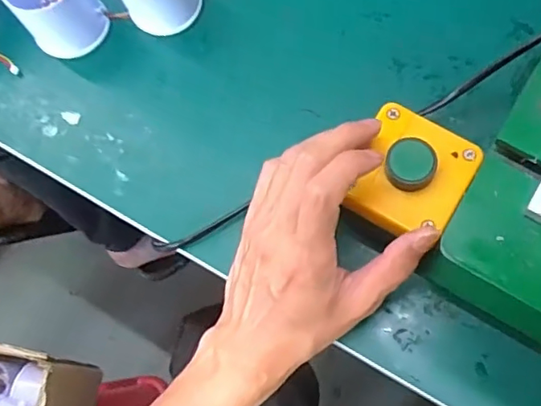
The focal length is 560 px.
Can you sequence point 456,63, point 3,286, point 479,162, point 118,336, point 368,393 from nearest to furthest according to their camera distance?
point 479,162, point 456,63, point 368,393, point 3,286, point 118,336

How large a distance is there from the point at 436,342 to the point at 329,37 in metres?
0.231

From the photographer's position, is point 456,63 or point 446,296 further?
point 456,63

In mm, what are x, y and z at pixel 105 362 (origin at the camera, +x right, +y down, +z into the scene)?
(-338, 334, 1233)

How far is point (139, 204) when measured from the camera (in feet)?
1.284

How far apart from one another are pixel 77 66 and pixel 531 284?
337 millimetres

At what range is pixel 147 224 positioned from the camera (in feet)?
1.268

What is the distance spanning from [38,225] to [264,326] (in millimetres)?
856

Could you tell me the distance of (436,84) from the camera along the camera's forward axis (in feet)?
1.256

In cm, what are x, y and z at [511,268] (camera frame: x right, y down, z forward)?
(13.1, 3.5, 28.6)

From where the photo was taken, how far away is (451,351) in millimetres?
333

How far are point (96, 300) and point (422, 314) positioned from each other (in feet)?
2.970

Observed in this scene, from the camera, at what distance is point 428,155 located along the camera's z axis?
303 mm

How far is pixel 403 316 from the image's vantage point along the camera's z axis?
34.1cm

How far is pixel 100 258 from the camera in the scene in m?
1.067

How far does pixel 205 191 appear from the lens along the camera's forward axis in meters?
0.394

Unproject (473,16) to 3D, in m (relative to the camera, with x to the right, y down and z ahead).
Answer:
(0.153, -0.140, 0.398)

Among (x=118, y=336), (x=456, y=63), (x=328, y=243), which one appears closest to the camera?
(x=328, y=243)

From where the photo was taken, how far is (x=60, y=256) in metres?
1.071

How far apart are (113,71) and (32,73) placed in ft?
0.188

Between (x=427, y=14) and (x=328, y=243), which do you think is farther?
(x=427, y=14)

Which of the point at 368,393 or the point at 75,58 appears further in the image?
the point at 368,393

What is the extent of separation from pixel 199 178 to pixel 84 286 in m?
0.784
